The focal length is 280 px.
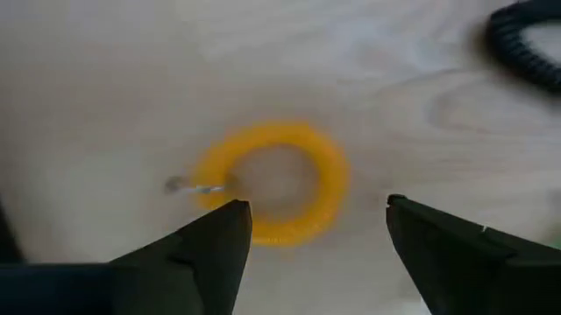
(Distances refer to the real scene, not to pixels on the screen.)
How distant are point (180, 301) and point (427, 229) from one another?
65mm

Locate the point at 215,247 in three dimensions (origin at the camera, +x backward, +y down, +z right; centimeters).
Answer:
(-7.3, 2.2, -1.7)

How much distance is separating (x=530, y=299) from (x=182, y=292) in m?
0.06

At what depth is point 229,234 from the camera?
0.269 ft

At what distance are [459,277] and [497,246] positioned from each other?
1.1 cm

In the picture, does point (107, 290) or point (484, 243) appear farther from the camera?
point (484, 243)

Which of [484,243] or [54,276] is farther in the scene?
[484,243]

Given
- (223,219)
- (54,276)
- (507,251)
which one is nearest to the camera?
(54,276)

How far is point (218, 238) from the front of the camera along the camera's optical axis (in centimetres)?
7.5

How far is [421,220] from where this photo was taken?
0.08 m

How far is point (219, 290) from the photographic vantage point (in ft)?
0.25

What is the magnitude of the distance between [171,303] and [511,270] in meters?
0.06

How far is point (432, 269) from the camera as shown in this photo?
76 millimetres

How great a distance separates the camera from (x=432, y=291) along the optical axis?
0.08 metres

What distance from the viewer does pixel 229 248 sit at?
8.2cm

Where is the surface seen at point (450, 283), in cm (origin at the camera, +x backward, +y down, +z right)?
(-6.9, 3.0, 4.1)

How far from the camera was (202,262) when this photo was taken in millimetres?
66

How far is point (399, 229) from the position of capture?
0.10m

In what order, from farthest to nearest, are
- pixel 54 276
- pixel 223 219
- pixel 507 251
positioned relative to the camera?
pixel 223 219, pixel 507 251, pixel 54 276

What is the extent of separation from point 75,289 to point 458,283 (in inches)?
2.98

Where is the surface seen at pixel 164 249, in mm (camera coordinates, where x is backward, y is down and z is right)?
(-65, 20, -27)

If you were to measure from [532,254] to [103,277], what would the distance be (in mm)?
78

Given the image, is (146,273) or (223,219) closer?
(146,273)
